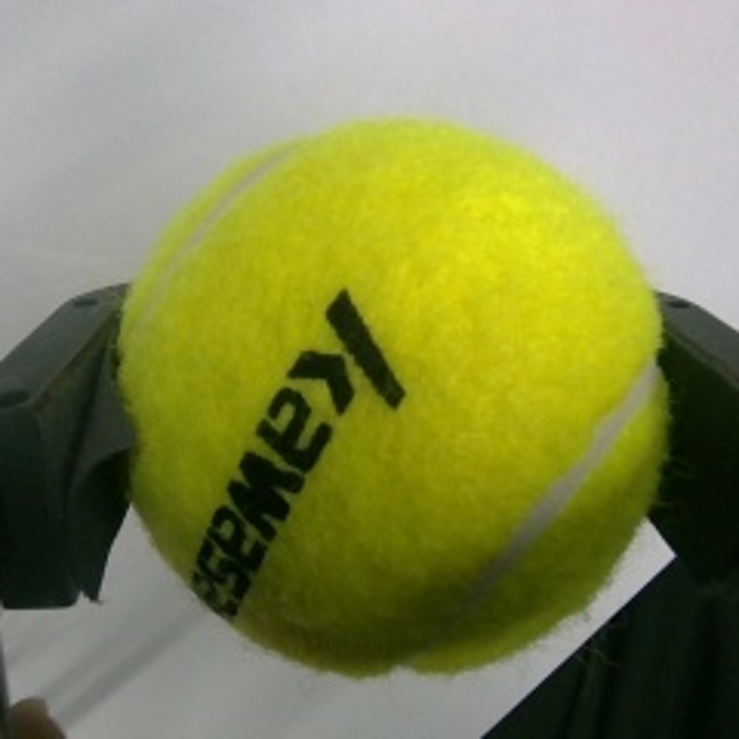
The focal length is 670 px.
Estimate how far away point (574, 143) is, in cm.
19.8
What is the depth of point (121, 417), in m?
0.08
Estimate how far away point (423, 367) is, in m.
0.06
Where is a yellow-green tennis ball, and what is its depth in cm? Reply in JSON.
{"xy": [392, 389], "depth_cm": 6.4}
